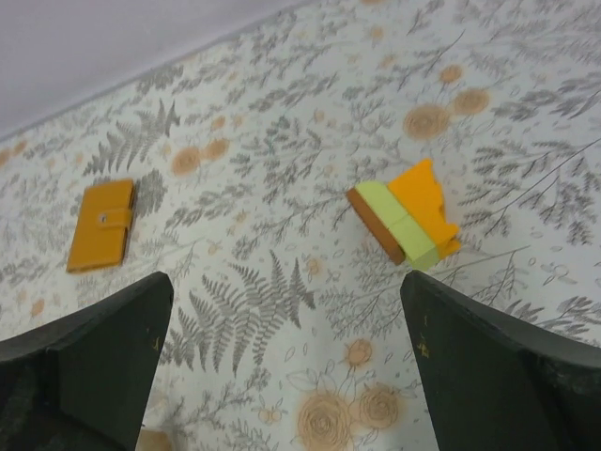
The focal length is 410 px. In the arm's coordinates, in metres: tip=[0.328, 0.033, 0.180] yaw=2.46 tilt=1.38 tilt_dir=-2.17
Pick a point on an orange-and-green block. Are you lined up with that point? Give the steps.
Orange-and-green block: at (408, 222)
Where the gripper would land if lowered straight down: (385, 360)
Offset right in the picture ≈ 0.033 m
Offset up in the picture ≈ 0.090 m
Picture right, in the arm's axes = (cos(yaw), sin(yaw)) = (cos(2.46), sin(2.46)) = (-0.777, 0.630)
Picture up, in the arm's axes = (-sin(yaw), cos(yaw)) = (-0.630, -0.777)
Move = offset right × picture right + offset up × picture up = 0.033 × (-0.777, 0.630) + 0.090 × (-0.630, -0.777) = (-0.082, -0.049) m
Goal = tip + move = (0.328, 0.033) + (-0.082, -0.049) = (0.246, -0.016) m
Distance to move = √((-0.082)² + (-0.049)²) = 0.096 m
Lined up (within 0.02 m)? 0.096 ≥ 0.02, so no
